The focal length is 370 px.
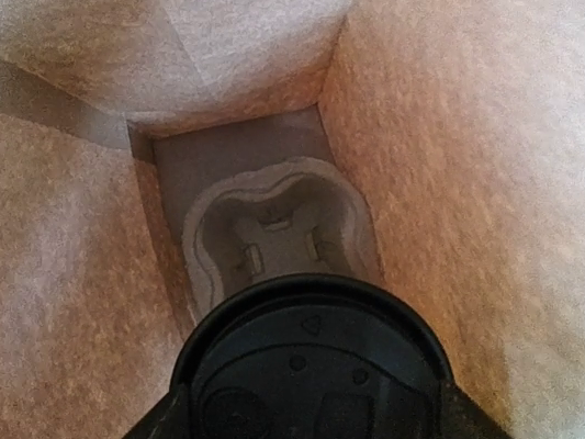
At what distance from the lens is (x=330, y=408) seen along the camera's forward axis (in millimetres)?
73

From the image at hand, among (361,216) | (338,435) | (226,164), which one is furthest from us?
(226,164)

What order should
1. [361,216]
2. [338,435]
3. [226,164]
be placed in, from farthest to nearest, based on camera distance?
[226,164], [361,216], [338,435]

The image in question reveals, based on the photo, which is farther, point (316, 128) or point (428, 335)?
point (316, 128)

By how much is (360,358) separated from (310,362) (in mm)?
11

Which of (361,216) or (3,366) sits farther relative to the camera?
(361,216)

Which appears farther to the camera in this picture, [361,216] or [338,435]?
[361,216]

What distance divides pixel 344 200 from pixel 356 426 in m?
0.14

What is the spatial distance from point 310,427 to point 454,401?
0.104ft

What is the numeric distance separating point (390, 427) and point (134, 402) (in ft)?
0.41

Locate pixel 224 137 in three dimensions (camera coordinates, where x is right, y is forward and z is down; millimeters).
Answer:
(-44, 232, -52)

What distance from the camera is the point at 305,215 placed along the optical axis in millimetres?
208

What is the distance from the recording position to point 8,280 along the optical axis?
0.320 ft

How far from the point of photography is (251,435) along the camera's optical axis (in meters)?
0.07

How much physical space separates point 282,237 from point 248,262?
0.079ft

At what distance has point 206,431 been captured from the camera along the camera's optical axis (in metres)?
0.07

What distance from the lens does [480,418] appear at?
0.208ft

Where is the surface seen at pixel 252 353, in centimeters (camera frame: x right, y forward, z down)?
(-0.9, 8.1, 3.1)

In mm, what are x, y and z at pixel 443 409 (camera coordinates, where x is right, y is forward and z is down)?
(31, 66, 40)

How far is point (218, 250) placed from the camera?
0.689ft

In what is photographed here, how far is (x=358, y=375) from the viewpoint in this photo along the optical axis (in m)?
0.08

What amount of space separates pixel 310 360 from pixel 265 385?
1.2cm

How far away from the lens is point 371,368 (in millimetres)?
76
